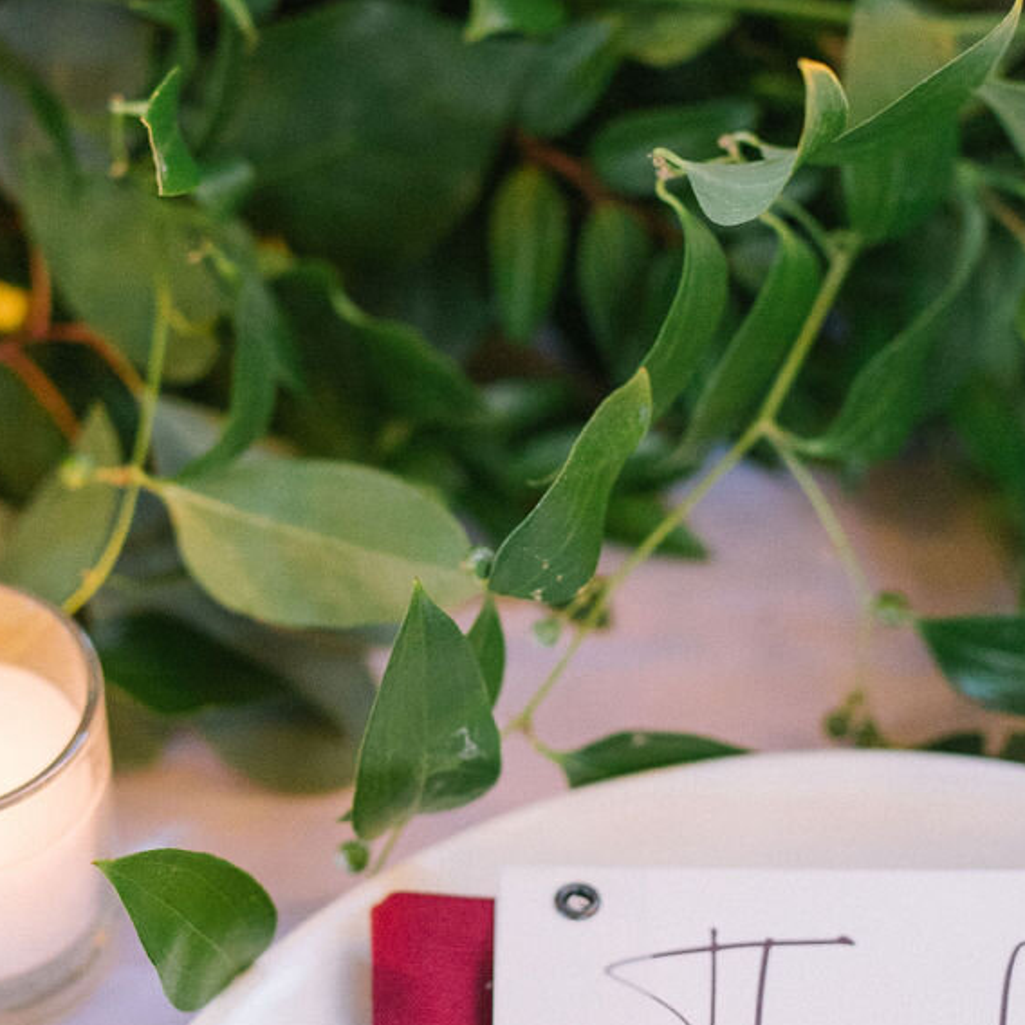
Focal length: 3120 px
Estimate the distance between the camera and the green leaf at column 316, row 542. Roughly is fine.
Answer:
Approximately 526 millimetres
